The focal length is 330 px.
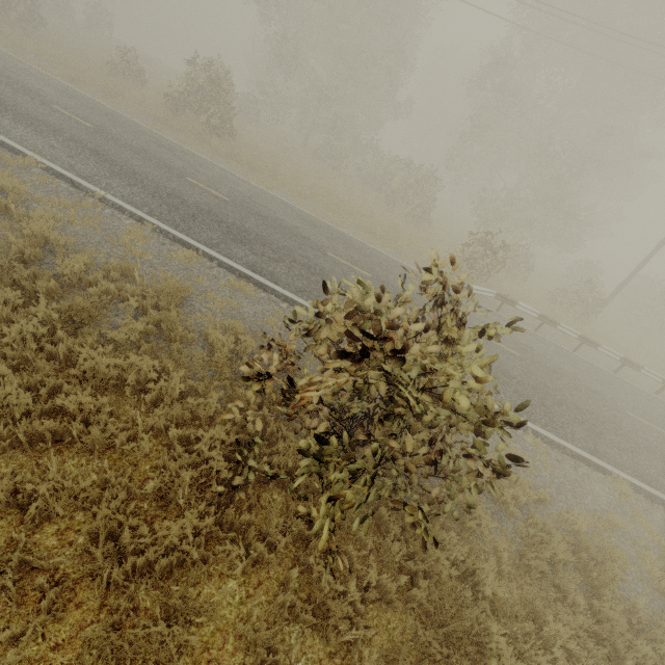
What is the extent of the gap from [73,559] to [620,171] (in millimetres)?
33737

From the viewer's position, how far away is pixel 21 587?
10.7ft

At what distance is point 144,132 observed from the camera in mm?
14461

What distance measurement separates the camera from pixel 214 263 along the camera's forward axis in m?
8.80

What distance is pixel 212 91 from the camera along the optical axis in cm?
1738

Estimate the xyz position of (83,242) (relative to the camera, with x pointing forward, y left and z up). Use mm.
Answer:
(7410, 5546, 2003)

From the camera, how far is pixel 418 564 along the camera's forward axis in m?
4.76

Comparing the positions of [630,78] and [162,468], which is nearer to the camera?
[162,468]

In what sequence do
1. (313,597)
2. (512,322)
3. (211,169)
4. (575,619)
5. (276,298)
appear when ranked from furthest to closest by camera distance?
1. (211,169)
2. (276,298)
3. (575,619)
4. (313,597)
5. (512,322)

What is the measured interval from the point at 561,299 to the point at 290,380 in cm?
1986

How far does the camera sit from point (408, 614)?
4332 millimetres

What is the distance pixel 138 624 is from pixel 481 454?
148 inches

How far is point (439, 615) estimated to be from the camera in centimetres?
430

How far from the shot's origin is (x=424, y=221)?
71.7 ft

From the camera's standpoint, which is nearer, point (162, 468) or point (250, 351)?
point (162, 468)

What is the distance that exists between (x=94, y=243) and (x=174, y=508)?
6326 mm

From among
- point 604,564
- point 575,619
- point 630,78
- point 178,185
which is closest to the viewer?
point 575,619

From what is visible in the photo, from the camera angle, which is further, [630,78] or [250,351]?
[630,78]

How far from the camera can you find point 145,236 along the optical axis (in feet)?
27.4

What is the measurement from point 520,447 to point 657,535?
325 centimetres

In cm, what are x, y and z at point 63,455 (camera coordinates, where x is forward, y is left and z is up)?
(427, 345, -158)

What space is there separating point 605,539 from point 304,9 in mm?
32274

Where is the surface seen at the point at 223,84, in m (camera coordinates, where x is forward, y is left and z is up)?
(18.39, 6.01, 13.71)
